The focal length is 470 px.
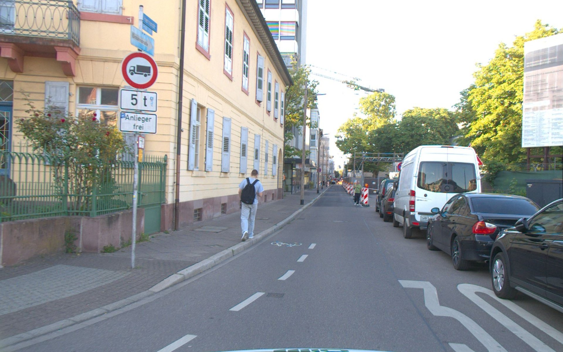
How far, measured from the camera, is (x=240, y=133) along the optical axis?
2141 centimetres

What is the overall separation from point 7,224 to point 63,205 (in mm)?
1626

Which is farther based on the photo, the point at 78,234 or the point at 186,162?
the point at 186,162

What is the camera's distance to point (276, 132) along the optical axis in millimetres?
32887

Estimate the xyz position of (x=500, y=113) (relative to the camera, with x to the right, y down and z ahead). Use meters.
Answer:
(21.67, -5.76, 47.77)

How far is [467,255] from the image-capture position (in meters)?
8.64

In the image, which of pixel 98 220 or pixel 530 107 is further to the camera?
pixel 530 107

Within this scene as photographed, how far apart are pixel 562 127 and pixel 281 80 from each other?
1888cm

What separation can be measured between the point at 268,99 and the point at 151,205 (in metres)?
18.3

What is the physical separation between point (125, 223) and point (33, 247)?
2337mm

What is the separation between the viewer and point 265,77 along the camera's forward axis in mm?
28061

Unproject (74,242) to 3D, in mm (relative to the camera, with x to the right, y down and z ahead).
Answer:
(-3945, 1232, 8841)

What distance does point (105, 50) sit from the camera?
483 inches

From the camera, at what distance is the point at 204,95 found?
15633 mm

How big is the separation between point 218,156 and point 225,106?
210cm

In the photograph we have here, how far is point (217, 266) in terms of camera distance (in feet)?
27.7

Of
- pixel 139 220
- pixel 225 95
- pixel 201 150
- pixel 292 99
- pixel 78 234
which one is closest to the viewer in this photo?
pixel 78 234

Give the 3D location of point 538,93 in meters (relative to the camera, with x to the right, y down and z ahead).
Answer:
(14.76, -4.46, 27.67)

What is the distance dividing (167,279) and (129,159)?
13.6ft

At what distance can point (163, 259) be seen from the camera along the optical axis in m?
8.33

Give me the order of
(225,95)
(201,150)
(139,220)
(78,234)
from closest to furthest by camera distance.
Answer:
1. (78,234)
2. (139,220)
3. (201,150)
4. (225,95)

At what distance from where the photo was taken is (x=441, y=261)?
952 cm
